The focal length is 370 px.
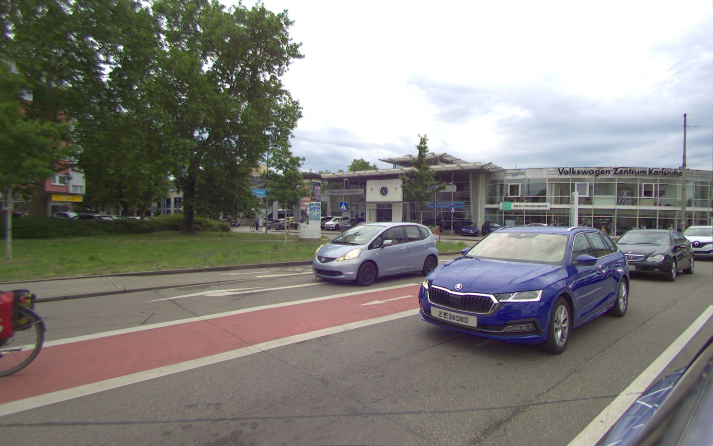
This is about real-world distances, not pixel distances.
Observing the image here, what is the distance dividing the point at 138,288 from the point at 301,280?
361 centimetres

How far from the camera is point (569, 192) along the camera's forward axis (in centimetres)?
4346

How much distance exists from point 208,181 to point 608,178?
4013 centimetres

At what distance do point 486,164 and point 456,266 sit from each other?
116 ft

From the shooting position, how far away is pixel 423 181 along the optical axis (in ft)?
74.8

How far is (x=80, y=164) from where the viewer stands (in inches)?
1024

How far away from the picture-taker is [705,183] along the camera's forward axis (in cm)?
3877

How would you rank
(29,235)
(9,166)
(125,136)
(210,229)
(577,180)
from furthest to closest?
(577,180)
(210,229)
(125,136)
(29,235)
(9,166)

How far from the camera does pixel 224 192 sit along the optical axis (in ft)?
92.5

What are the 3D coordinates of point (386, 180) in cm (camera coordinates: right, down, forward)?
(439, -476, 4699)

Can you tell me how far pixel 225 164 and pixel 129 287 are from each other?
962 inches

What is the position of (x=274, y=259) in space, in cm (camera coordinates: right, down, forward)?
(-272, 137, 1305)

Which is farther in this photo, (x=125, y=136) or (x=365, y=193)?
(x=365, y=193)

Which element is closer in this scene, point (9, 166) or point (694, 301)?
point (694, 301)

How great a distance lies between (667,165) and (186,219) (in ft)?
154

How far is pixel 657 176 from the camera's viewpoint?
37.9 meters

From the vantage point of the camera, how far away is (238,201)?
91.5 feet

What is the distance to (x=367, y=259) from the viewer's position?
8.81 m

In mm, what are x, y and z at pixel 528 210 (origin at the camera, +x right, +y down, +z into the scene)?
(19907, -850, 41520)

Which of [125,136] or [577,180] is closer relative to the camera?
[125,136]

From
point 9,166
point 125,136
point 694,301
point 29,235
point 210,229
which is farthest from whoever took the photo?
point 210,229

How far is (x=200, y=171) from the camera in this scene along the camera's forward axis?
29.2m

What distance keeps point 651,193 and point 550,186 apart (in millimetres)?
11984
